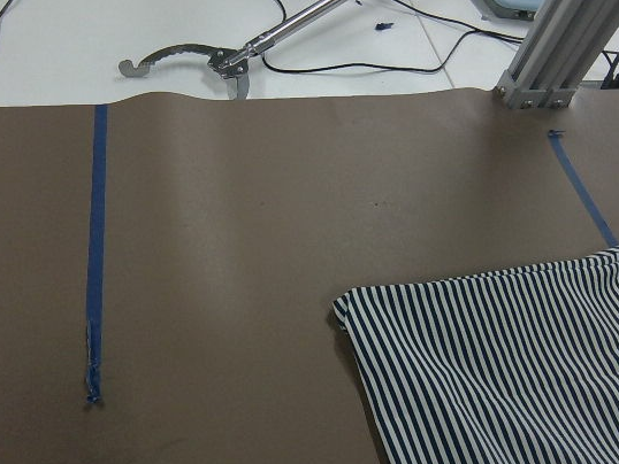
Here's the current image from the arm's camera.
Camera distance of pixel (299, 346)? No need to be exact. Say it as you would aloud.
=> Fourteen inches
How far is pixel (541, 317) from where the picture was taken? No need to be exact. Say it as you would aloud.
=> Fifteen inches
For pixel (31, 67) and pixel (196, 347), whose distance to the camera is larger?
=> Pixel (31, 67)
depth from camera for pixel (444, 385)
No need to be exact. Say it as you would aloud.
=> Fourteen inches
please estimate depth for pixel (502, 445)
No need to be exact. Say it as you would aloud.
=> Thirteen inches
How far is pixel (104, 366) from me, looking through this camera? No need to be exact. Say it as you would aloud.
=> Thirteen inches
